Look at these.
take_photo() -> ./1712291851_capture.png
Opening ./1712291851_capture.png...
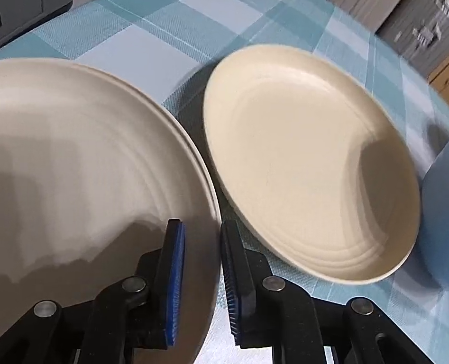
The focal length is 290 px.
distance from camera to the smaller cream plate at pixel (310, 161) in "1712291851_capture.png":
21.2 cm
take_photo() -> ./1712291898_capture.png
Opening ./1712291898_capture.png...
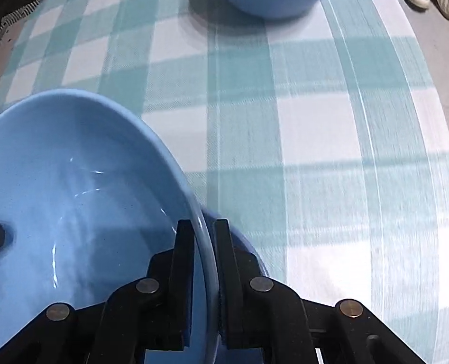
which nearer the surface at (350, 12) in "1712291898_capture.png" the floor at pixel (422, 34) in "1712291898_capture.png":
the surface at (350, 12) in "1712291898_capture.png"
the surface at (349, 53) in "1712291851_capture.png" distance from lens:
33.8 cm
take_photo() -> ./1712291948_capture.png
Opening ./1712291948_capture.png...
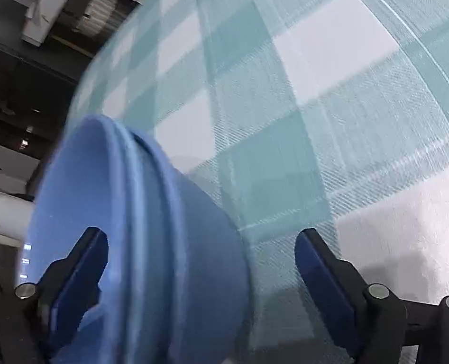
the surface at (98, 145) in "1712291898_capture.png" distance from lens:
15.1 cm
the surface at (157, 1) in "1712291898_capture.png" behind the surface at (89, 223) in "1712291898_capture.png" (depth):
19.1 cm
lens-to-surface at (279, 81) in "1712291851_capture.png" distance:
23.1 cm
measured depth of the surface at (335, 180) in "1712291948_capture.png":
15.1 cm
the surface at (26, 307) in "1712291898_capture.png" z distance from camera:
14.5 cm
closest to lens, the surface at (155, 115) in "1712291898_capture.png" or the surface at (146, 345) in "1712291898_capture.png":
the surface at (146, 345) in "1712291898_capture.png"
